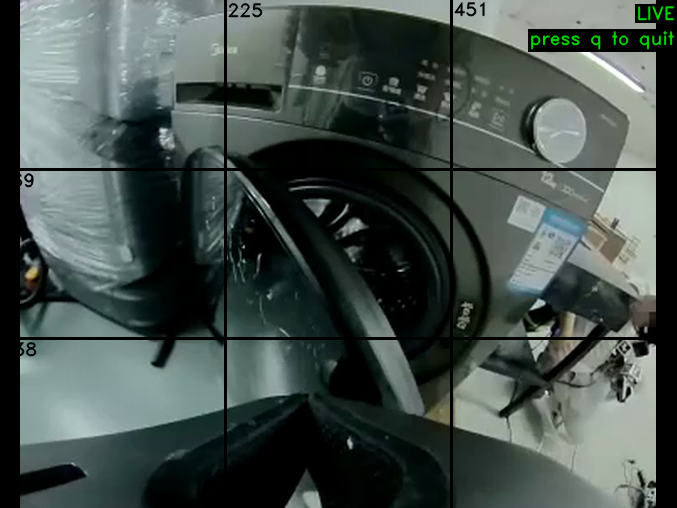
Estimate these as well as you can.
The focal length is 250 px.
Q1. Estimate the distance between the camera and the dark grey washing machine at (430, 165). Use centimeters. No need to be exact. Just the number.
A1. 26

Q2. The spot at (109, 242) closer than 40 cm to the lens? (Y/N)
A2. N.

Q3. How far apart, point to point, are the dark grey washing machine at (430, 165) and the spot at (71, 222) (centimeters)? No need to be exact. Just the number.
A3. 83

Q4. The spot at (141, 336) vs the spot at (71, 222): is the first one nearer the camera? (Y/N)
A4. N.

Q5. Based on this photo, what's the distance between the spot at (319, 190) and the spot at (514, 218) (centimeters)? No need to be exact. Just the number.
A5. 23

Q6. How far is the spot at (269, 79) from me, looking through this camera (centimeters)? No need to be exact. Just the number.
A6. 25

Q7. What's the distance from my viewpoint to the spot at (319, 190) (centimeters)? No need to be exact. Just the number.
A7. 30

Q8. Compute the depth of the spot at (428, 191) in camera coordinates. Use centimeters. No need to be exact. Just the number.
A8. 27

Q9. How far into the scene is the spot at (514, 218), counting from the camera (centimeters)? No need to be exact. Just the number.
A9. 26

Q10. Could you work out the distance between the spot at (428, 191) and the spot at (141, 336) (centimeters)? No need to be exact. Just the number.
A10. 94

